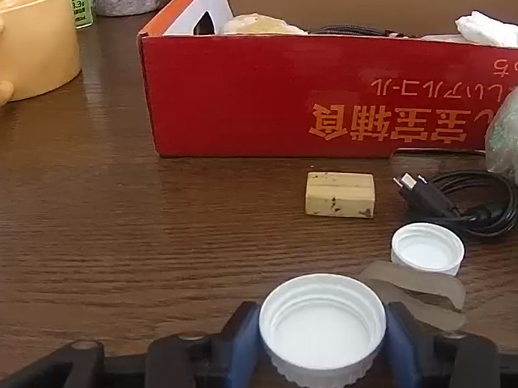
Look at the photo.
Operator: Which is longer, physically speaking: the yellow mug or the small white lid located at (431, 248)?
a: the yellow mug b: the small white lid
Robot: a
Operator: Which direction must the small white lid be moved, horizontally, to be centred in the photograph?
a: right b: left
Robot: b
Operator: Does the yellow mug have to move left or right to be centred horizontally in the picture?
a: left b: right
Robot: b
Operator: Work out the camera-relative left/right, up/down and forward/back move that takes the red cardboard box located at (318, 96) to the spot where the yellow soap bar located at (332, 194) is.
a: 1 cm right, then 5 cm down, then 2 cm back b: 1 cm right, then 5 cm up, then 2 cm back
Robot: a
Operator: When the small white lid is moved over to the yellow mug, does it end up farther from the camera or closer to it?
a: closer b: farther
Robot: b
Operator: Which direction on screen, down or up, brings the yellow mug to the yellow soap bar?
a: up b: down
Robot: b
